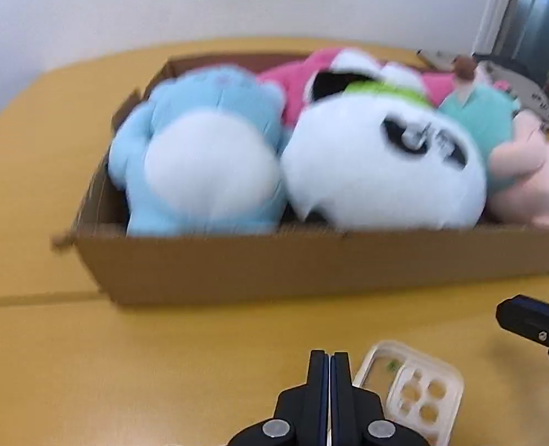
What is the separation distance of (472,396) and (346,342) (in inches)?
4.15

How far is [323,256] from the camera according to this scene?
0.677 feet

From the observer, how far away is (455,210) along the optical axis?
19.8 cm

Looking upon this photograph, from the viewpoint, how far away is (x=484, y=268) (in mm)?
244

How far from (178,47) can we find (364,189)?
0.78m

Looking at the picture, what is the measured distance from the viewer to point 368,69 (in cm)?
26.9

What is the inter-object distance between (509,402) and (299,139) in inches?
9.85

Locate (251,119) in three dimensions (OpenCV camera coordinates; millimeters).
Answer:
(-19, -80, 256)

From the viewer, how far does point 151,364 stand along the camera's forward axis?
0.705 ft

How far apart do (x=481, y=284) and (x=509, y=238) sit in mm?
70

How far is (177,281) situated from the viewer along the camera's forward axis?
215 mm

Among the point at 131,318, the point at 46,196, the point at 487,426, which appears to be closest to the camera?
the point at 487,426

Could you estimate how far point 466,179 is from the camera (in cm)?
20.5

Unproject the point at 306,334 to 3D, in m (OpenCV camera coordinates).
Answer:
(0.022, 0.080, 0.233)

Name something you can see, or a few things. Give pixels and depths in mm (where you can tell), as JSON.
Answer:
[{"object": "panda", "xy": [382, 165], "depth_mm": 196}, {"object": "pink pig", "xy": [536, 182], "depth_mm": 226}, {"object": "pink-and-white toy", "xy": [327, 71], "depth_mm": 263}, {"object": "clear phone case", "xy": [415, 397]}, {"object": "cardboard box", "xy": [316, 264], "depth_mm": 212}, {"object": "blue bear", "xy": [200, 154], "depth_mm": 222}]

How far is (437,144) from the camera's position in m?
0.21

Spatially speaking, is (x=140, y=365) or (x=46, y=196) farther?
(x=46, y=196)

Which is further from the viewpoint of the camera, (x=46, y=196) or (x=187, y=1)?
(x=187, y=1)
